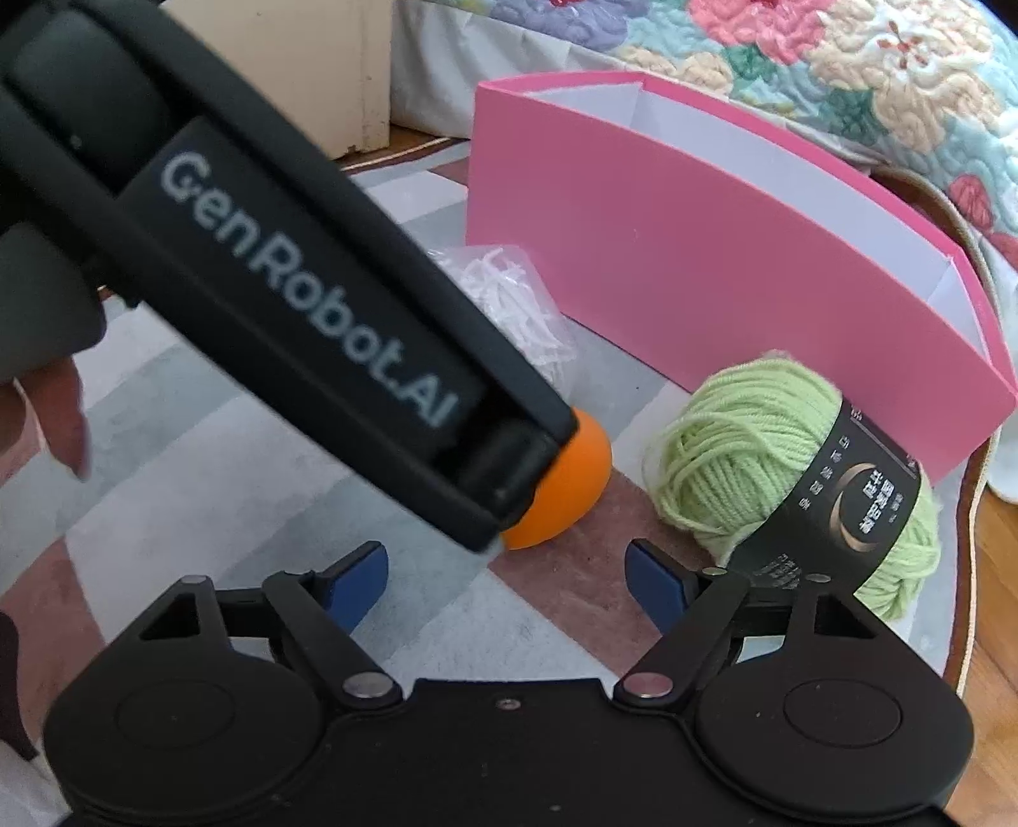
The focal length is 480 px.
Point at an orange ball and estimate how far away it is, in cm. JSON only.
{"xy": [574, 483], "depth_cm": 16.1}
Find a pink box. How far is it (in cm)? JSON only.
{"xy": [687, 228], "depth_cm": 16.9}
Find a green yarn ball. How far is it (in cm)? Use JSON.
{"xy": [754, 426], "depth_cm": 13.5}
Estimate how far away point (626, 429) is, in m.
0.216
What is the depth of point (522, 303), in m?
0.214
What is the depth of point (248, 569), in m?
0.157
